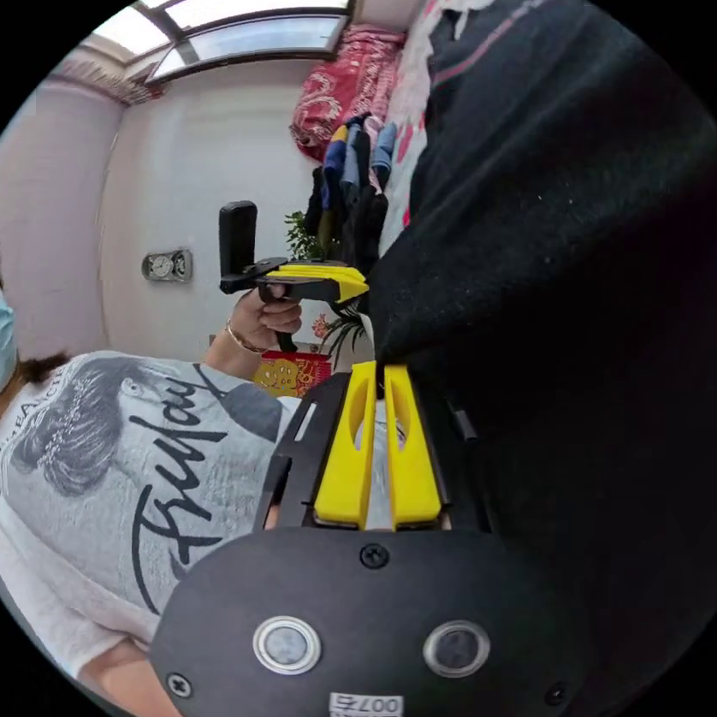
> How far are the surface at 434,429 and the surface at 551,403 from each other?
The actual distance between the surface at 434,429 and the surface at 551,403 is close to 0.077 m.
> From the camera's point of view, is the surface at 178,252 more than 2.2 m away?
nope
> What's the z-distance of the surface at 551,403 from the camera?
Seen from the camera, the surface at 551,403 lies at a depth of 0.101 m.
> Please determine whether the surface at 147,317 is closer to the camera than the surface at 434,429.
nope
